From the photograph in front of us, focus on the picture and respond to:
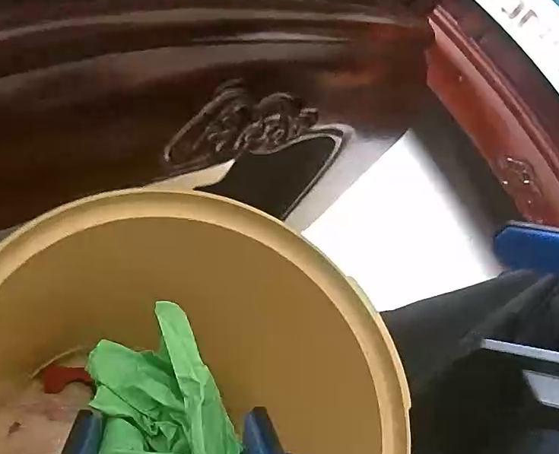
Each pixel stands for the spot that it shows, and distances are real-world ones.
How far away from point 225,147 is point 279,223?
2.46 inches

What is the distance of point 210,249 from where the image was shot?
31.6cm

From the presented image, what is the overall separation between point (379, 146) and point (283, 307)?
0.212m

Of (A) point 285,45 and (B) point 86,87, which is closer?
(B) point 86,87

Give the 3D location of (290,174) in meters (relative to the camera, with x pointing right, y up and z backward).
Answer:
(0.012, 0.052, -0.469)

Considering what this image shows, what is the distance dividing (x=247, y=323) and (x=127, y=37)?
0.795 feet

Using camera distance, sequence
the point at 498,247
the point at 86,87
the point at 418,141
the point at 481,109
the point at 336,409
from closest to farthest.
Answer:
the point at 498,247 → the point at 86,87 → the point at 336,409 → the point at 481,109 → the point at 418,141

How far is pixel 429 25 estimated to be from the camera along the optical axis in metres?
0.366

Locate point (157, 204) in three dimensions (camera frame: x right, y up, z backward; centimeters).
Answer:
(-7.3, 1.4, -27.8)

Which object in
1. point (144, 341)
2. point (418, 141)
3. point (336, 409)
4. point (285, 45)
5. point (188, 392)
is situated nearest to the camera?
point (188, 392)

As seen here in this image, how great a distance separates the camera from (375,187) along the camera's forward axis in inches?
29.53

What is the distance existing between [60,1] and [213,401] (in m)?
0.167

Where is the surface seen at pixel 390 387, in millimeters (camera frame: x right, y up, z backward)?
(76, -101, -289)

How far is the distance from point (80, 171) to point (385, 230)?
0.545 metres

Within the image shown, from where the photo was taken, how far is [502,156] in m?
0.730

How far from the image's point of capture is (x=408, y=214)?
0.758 metres

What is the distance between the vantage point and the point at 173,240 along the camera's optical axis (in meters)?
0.305

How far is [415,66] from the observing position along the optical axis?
0.389m

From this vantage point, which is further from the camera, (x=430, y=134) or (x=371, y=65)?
(x=430, y=134)

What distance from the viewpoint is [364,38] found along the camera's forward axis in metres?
0.321

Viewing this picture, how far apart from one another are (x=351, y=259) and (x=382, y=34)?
0.377 metres

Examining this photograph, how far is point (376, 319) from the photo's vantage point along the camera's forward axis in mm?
304
